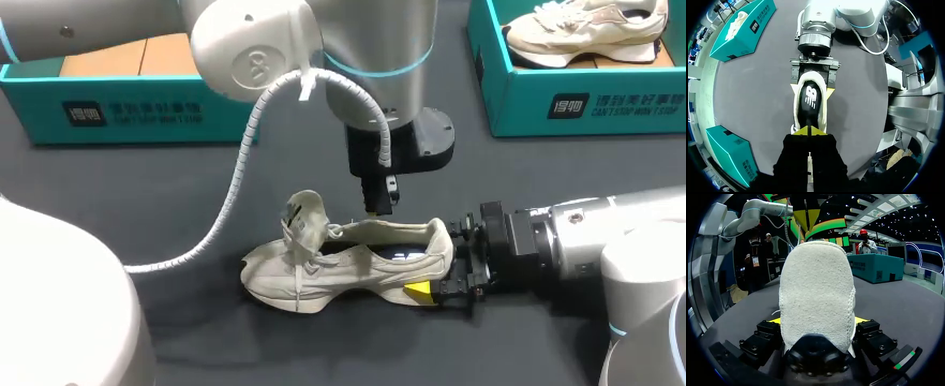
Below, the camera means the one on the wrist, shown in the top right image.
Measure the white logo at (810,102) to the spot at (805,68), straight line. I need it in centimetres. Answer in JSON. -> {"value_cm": 12.1}
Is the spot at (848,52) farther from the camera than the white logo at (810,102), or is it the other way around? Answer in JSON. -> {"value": "spot at (848,52)"}
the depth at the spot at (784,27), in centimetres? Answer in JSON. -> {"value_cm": 27.7}
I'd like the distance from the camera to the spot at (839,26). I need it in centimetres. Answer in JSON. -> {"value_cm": 28.1}
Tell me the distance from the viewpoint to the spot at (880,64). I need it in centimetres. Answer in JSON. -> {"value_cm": 28.0}
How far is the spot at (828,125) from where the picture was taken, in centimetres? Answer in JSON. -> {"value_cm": 27.0}
